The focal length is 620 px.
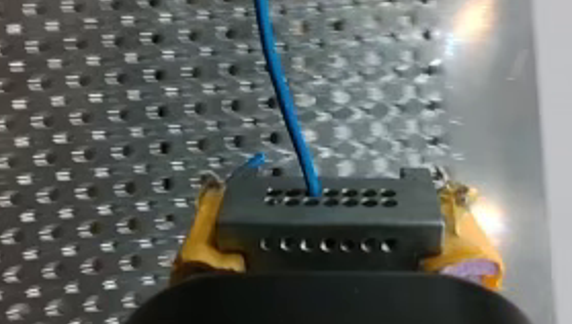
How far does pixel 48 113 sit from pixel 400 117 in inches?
7.63

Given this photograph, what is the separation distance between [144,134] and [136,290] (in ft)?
0.28

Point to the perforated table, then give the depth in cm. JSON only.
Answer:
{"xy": [50, 72], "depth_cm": 34.0}

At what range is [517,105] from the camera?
0.36 meters

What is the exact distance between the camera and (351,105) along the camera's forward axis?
14.03 inches

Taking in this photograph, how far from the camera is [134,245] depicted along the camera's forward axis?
13.40 inches

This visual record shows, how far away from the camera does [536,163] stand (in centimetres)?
35.6

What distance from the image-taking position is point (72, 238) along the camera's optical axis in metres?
0.34

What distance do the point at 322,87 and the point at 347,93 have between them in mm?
15

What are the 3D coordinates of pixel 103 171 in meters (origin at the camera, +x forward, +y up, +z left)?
(0.345, -0.005, 0.099)

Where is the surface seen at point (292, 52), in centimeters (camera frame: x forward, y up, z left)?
(34.9, 6.2, -0.4)

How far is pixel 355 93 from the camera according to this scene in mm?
356

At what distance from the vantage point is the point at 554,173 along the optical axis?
0.36 metres

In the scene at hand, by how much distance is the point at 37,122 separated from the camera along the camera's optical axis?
343 millimetres

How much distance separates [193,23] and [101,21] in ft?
0.16
